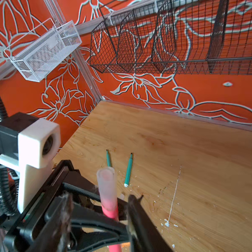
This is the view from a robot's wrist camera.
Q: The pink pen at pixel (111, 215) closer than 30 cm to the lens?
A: yes
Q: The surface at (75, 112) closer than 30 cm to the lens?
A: no
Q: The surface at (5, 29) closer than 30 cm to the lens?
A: no
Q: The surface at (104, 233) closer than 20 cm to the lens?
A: yes
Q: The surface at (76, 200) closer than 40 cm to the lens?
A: yes
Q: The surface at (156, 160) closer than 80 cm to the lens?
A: yes
